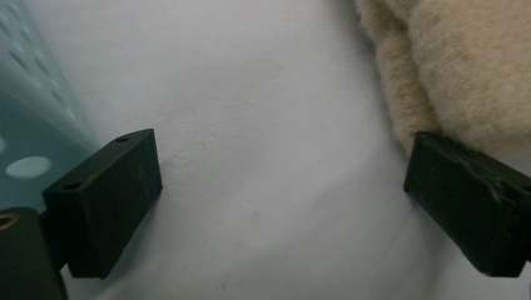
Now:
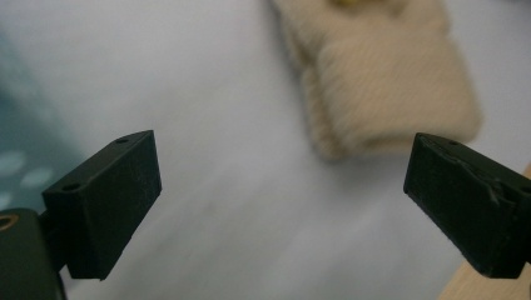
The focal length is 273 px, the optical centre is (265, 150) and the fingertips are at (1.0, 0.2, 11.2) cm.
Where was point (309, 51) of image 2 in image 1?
[395, 11]
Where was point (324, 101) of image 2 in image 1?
[420, 82]
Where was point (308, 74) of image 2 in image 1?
[389, 46]
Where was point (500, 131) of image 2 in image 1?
out of view
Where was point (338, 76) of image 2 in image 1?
[449, 41]
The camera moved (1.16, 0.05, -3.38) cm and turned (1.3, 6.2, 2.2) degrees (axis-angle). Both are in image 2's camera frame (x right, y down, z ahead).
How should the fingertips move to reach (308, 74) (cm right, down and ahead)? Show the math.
Same point in image 1: (389, 46)
Lens distortion: small
Corrected for the turn = (389, 46) rotated by (-1.3, -6.2, -2.2) degrees = (350, 53)
Shift in x = 350 − 308 = 42 px
Pixels from centre = 350 − 265 = 85 px
Depth = (focal length × move right − pixels from centre × move ahead) ÷ shift = (273 × 1.16 − 85 × (-3.38)) ÷ 42 = (316.68 − (-287.3)) ÷ 42 = 603.98 ÷ 42 = 14.4 cm
Right of the camera = (x − centre x) × depth ÷ focal length = (308 − 265) × 14.4 ÷ 273 = 2.3 cm
Down from the camera = (y − centre y) × depth ÷ focal length = (74 − 150) × 14.4 ÷ 273 = -4.0 cm
From the fingertips = (right, down, depth) − fingertips = (2.3, -4.0, 14.4) − (1.0, 0.2, 11.2) = (1.3, -4.2, 3.2) cm
Between the fingers? no
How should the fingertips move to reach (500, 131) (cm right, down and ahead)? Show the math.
Same point in image 1: out of view, so can't triangulate
Depth by eye ≈ 16.5 cm
Right of the camera ≈ 14.4 cm
Down from the camera ≈ -1.1 cm
From the fingertips = (right, down, depth) − fingertips = (14.4, -1.1, 16.5) − (1.0, 0.2, 11.2) = (13.4, -1.3, 5.3) cm
Between the fingers? no
